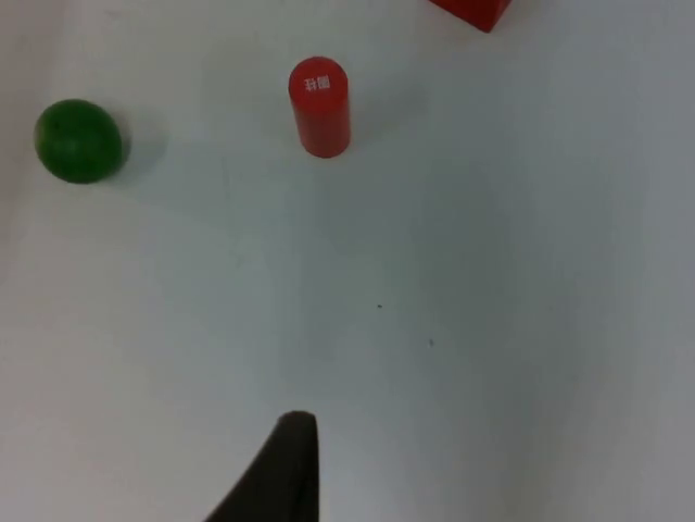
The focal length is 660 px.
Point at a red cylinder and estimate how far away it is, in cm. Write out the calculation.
Location: (319, 92)
Opposite edges: (293, 108), (348, 105)
Size in the image = √((348 − 293)² + (108 − 105)²) = 55 px
True size ≈ 2.7 cm
Depth = focal length × true size / size in the image = 660 × 2.7 / 55 = 32.4 cm
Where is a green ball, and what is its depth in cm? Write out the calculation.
Location: (78, 141)
Opposite edges: (64, 100), (91, 181)
Size in the image = √((91 − 64)² + (181 − 100)²) = 85 px
True size ≈ 4.3 cm
Depth = focal length × true size / size in the image = 660 × 4.3 / 85 = 33.4 cm
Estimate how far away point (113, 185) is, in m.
0.379
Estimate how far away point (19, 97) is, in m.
0.393
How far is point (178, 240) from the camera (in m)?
0.370
